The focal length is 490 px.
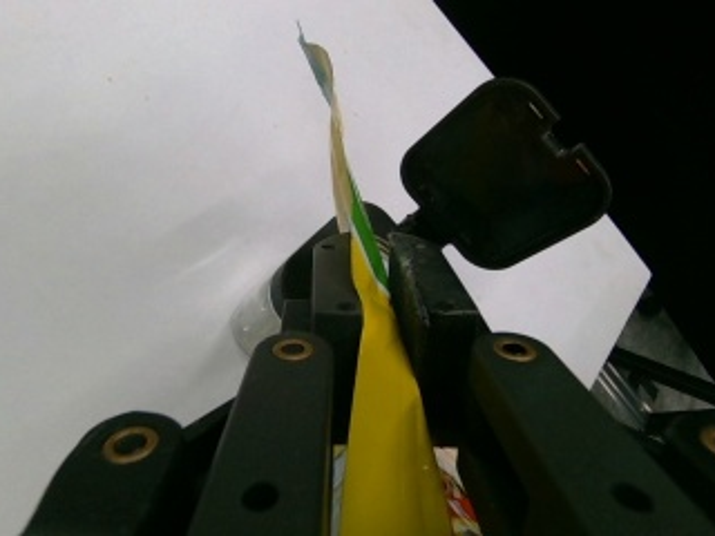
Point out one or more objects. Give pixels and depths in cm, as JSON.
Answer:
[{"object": "shared packet", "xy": [376, 369], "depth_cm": 8.5}]

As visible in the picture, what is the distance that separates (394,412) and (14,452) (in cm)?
20.5

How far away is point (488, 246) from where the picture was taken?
0.758 feet

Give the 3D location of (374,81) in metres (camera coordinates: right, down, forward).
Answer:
(0.013, -0.147, 0.381)

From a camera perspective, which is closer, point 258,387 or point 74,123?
point 258,387

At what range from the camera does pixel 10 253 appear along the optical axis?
0.221m

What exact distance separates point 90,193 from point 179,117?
0.074 meters

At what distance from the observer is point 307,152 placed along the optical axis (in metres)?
0.328

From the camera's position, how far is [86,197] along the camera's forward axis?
0.810 feet

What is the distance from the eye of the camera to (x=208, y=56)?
0.313 metres

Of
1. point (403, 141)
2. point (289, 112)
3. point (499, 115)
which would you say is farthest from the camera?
point (403, 141)

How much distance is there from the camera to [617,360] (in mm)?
1326

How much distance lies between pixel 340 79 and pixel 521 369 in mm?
335

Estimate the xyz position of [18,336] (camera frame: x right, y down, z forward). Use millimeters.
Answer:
(-158, 32, 213)

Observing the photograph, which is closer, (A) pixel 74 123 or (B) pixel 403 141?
(A) pixel 74 123

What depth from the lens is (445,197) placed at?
229mm

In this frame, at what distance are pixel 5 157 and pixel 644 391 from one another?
1.576m

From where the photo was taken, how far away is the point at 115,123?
0.267m
